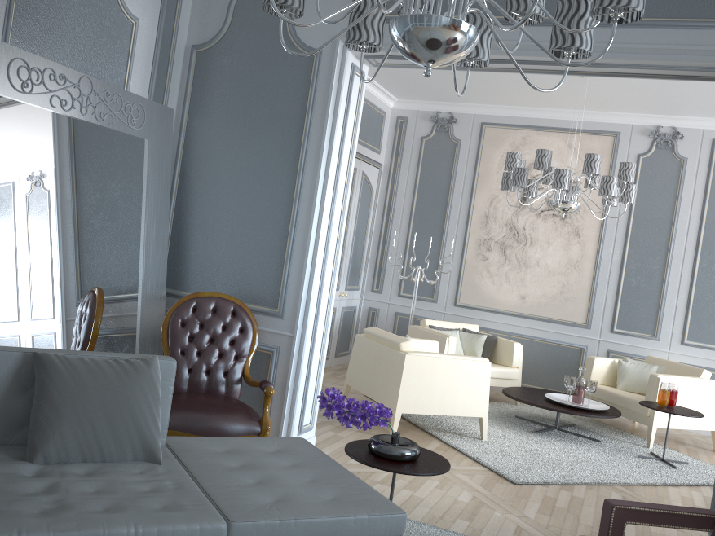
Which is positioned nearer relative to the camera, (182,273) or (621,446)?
(182,273)

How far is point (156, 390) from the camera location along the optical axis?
2443 mm

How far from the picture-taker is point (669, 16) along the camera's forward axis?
322 centimetres

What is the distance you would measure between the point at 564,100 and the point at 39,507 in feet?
18.8

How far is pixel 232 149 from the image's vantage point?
3.98m

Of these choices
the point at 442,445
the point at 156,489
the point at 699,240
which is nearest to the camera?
the point at 156,489

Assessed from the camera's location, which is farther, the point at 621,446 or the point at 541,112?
the point at 541,112

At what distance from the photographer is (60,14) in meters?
3.21

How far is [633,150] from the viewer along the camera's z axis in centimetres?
668

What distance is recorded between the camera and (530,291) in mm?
6972

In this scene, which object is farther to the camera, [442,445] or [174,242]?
[442,445]

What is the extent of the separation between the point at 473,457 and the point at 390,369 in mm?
774

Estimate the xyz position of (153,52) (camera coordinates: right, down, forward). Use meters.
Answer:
(-1.10, -1.16, 3.85)

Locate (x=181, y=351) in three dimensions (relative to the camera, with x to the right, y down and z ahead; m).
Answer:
(-0.89, 0.42, 3.63)

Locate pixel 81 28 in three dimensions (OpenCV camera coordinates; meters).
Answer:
(-1.30, -1.13, 3.35)

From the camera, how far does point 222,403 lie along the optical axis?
137 inches

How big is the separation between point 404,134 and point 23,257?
16.3 feet

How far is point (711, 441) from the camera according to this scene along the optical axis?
6142 mm

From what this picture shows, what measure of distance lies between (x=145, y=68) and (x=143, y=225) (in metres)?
0.84

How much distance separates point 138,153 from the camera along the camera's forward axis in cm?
375

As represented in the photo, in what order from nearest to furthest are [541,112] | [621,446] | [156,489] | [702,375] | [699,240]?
[156,489] → [621,446] → [702,375] → [699,240] → [541,112]

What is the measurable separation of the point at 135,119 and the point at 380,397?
2.38 meters

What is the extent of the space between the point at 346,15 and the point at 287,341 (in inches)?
84.0
